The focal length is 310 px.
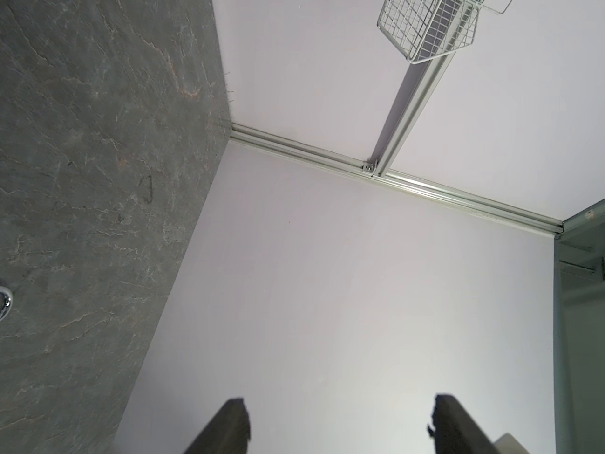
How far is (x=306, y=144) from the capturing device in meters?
0.844

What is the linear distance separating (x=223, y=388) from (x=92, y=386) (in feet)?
0.853

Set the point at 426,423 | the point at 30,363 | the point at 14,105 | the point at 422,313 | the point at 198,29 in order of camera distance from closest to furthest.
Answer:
1. the point at 14,105
2. the point at 30,363
3. the point at 198,29
4. the point at 426,423
5. the point at 422,313

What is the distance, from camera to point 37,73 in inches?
10.45

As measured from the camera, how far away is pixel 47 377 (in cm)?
35.4

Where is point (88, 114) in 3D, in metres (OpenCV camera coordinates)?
(-0.202, -0.099, 0.327)

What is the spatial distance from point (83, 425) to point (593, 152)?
3.296 feet

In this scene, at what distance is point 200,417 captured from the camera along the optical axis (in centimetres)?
62.7

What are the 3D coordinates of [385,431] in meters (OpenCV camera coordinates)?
(0.182, 0.412, 0.647)

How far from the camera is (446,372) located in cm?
69.7

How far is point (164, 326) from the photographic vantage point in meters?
0.674

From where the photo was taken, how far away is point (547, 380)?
0.711 metres

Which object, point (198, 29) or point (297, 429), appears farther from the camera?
point (297, 429)

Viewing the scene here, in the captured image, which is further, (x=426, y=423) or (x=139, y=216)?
(x=426, y=423)

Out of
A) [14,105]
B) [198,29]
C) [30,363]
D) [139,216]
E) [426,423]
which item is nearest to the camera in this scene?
[14,105]

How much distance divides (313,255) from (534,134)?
53.9 cm

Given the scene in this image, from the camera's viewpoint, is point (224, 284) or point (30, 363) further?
point (224, 284)

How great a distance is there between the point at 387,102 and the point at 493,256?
0.496 m

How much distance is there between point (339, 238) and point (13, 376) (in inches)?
23.73

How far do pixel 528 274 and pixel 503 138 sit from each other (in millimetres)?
391

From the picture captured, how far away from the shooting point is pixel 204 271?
72.1 centimetres

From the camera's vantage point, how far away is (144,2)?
0.368 m

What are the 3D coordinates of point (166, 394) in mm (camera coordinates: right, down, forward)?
(-262, 306, 633)
